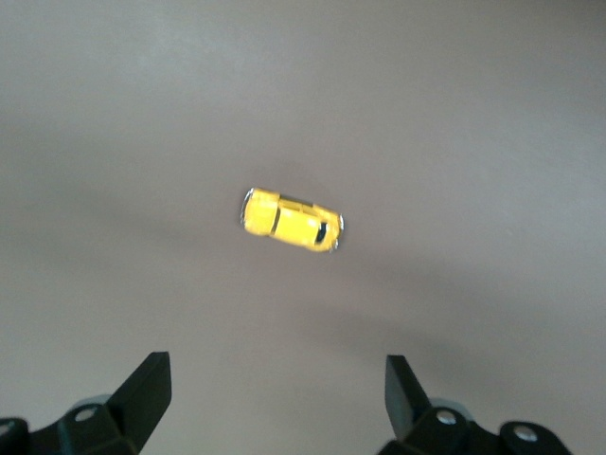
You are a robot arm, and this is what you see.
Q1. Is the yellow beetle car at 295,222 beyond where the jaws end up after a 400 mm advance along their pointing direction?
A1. Nope

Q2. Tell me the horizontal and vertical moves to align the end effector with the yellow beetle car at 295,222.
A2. Right by 3 mm / up by 41 mm

